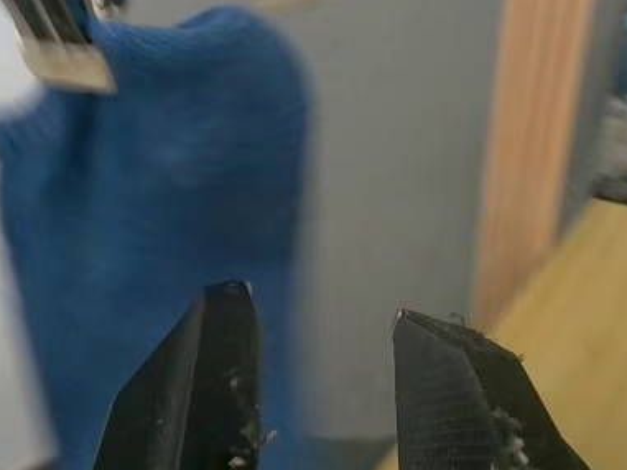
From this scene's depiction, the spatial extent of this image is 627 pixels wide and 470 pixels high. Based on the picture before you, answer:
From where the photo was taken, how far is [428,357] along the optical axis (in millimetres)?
87

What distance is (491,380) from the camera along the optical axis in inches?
2.90

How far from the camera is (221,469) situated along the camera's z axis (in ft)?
0.205

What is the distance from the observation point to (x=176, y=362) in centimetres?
7.1

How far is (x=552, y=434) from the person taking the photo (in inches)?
2.71

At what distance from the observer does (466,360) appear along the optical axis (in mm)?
76

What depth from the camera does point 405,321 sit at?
0.101 m

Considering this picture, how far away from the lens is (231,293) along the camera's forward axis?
8.8 cm

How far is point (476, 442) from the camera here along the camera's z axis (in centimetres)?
6.9
